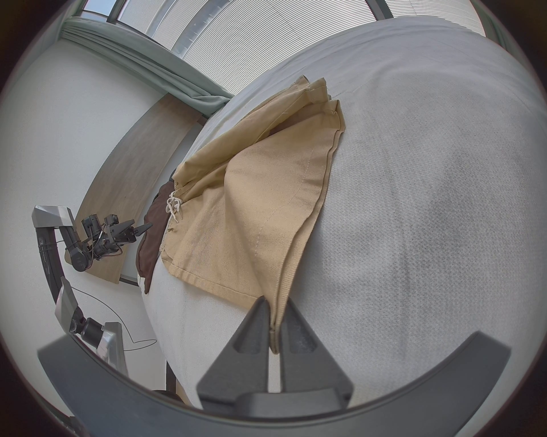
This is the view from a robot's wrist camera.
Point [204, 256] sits 16.5 centimeters from the camera.
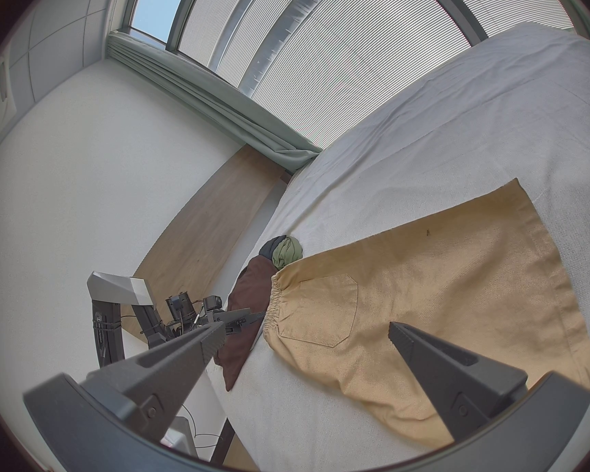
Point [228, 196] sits 113.2 centimeters from the camera.
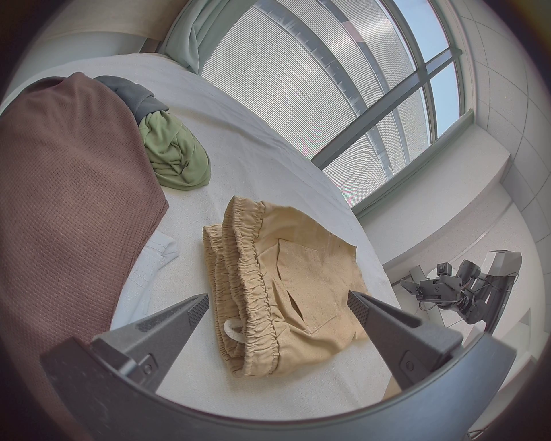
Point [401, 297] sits 164.0 centimeters from the camera.
